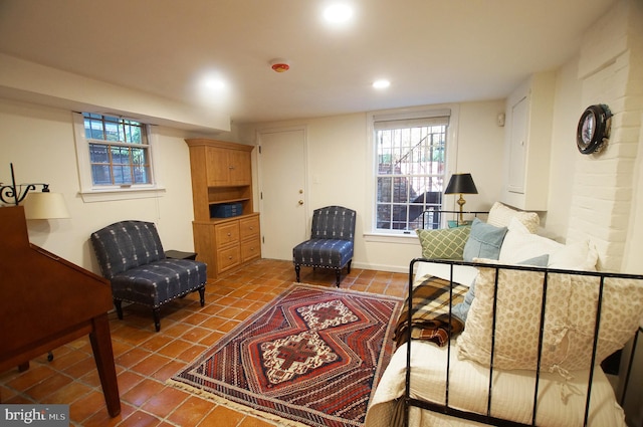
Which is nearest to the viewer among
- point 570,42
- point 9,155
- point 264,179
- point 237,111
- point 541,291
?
point 541,291

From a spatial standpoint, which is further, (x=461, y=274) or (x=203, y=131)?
(x=203, y=131)

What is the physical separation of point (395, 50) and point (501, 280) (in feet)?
5.77

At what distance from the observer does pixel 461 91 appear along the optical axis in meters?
3.11

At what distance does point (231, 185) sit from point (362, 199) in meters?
2.04

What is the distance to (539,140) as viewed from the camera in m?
2.50

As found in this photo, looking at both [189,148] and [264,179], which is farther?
[264,179]

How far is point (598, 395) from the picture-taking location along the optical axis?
1098 mm

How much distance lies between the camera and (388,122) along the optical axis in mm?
3924

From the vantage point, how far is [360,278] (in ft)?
12.7

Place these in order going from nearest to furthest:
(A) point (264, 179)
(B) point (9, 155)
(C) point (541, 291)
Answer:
(C) point (541, 291)
(B) point (9, 155)
(A) point (264, 179)

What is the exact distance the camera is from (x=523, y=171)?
2629mm

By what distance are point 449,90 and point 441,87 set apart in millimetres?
180

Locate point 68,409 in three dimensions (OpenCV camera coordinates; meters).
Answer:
(-1.56, 1.21, 1.71)

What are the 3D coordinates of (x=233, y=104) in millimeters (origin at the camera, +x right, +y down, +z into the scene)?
(-1115, -1376, 3508)

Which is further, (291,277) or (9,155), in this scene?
(291,277)

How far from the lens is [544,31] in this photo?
180 centimetres

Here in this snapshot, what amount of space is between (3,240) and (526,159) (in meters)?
3.68

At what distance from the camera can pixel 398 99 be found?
339 centimetres

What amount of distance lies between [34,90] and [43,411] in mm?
2272

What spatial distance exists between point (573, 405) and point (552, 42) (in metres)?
2.23

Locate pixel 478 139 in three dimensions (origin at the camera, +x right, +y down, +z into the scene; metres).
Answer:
(2.03, -0.96, 3.57)

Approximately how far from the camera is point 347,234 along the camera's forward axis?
4.10 m
